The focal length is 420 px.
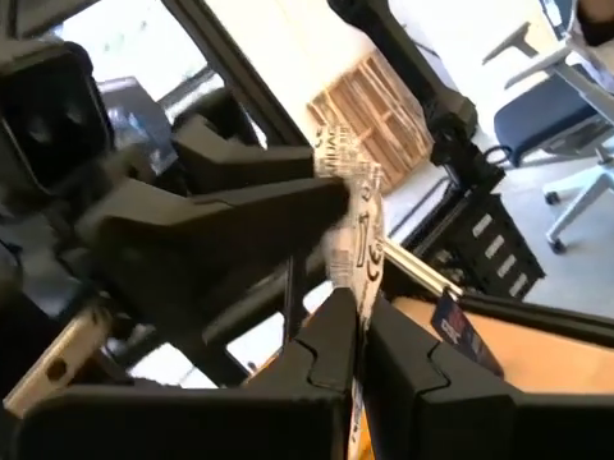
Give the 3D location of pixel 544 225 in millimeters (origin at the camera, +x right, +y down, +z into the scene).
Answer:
(1069, -20, 1838)

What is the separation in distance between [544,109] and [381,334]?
1.712 metres

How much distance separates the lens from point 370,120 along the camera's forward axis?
11.463 feet

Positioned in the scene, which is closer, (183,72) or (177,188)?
(177,188)

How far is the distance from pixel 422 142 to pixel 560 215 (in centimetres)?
186.6

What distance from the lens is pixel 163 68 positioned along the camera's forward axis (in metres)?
3.106

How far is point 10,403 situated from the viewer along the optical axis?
11.2cm

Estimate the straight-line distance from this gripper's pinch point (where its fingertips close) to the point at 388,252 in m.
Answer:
0.469

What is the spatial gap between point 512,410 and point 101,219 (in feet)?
0.412

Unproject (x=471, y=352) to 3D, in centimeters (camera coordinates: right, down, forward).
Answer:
(15.0, 11.2, 37.3)

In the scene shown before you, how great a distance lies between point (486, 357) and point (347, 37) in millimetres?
3440

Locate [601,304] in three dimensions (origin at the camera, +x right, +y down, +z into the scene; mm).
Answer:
(953, 242, 1308)

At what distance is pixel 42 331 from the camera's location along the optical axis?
0.126 m

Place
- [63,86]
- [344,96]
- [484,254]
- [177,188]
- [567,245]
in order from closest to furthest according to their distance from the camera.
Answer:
[63,86] < [177,188] < [484,254] < [567,245] < [344,96]

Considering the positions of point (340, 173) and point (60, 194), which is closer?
point (340, 173)

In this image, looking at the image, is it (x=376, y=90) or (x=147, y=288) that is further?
(x=376, y=90)

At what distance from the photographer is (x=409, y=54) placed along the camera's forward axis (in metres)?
0.668

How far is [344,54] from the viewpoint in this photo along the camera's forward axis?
3.393 metres

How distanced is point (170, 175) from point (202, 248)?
6.6 centimetres

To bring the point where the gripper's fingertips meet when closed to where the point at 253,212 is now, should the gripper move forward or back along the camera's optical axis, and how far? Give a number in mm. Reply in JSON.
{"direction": "forward", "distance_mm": 24}

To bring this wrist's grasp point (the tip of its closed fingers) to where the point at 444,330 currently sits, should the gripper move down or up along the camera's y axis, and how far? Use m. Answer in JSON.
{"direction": "down", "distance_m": 0.069}

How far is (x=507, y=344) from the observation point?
16.40 inches

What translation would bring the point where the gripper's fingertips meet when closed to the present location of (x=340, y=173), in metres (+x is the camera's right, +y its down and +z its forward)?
(-0.001, -0.038, 0.023)

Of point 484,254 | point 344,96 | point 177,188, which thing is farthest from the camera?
point 344,96

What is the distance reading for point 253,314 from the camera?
785 mm

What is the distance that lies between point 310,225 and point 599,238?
180.9 centimetres

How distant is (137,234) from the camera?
5.27 inches
